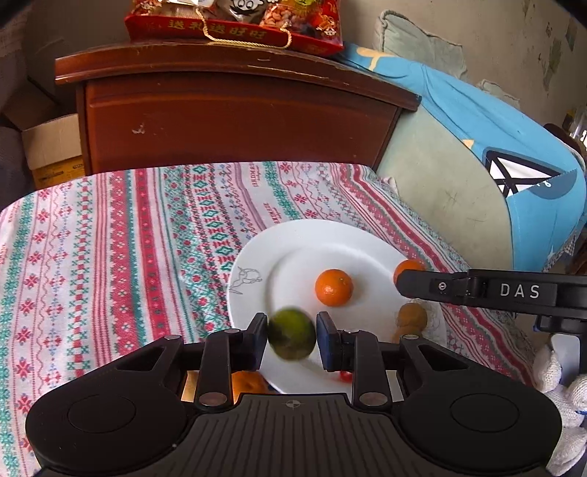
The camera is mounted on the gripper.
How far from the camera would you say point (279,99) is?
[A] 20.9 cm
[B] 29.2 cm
B
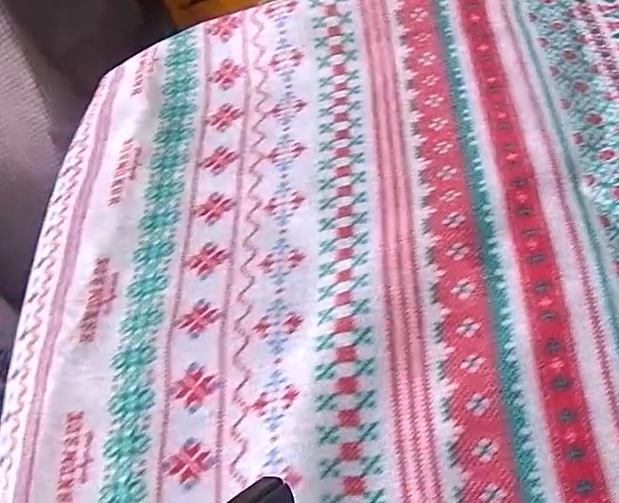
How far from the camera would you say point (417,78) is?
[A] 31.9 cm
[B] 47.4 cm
A
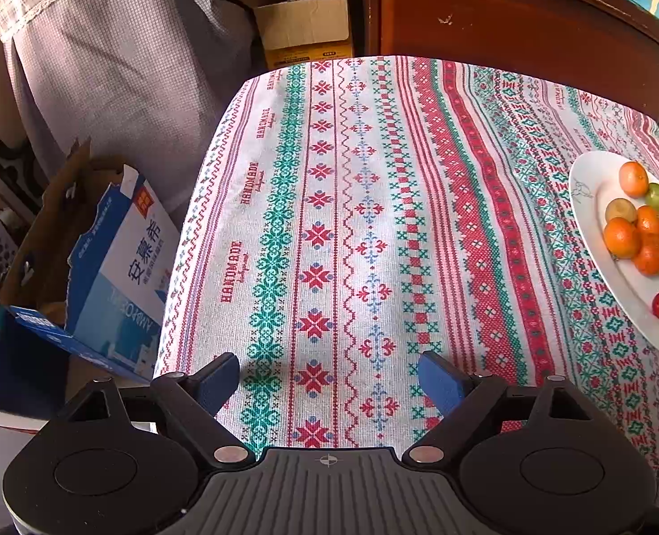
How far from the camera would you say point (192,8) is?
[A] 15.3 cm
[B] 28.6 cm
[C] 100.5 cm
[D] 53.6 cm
B
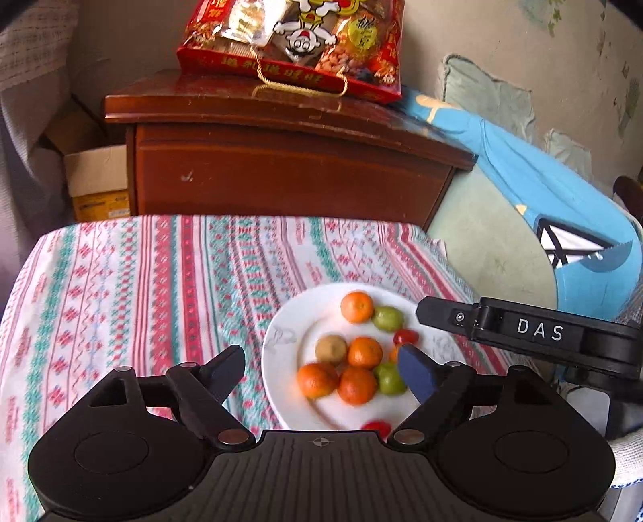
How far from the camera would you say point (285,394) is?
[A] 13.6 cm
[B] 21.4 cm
B
